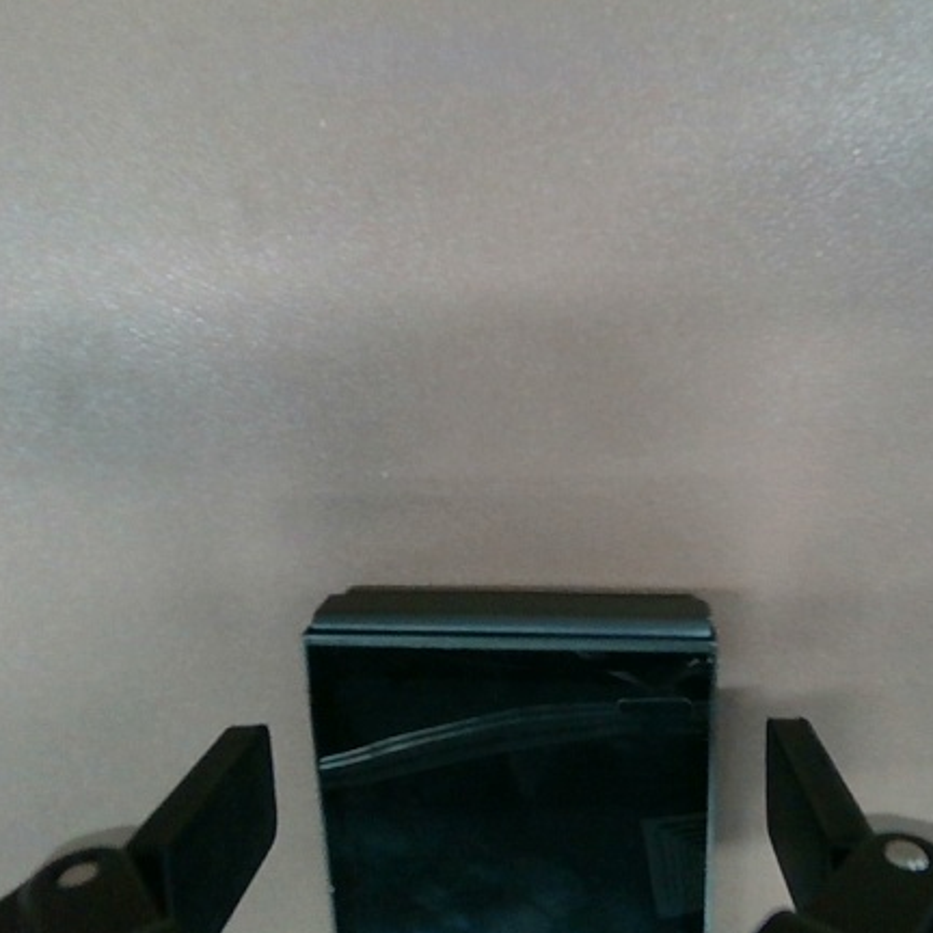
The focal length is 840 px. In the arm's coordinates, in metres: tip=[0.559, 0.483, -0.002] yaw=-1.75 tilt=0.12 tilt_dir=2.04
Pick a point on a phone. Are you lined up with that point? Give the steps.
Phone: pixel (510, 778)
Spot straight below the gripper: (520, 737)
Error right in the picture ≈ 0.001 m
Error up in the picture ≈ 0.003 m
Picture right, in the arm's axes = (cos(yaw), sin(yaw)) = (cos(-1.75), sin(-1.75)) = (-0.178, -0.984)
Picture up, in the arm's axes = (-sin(yaw), cos(yaw)) = (0.984, -0.178)
Move = error right × picture right + error up × picture up = 0.001 × (-0.178, -0.984) + 0.003 × (0.984, -0.178) = (0.003, -0.002) m
New position = tip + move = (0.559, 0.483) + (0.003, -0.002) = (0.562, 0.481) m
Distance to move = √(0.003² + (-0.002)²) = 0.004 m
Lined up (within 0.02 m)? 0.004 < 0.02, so yes
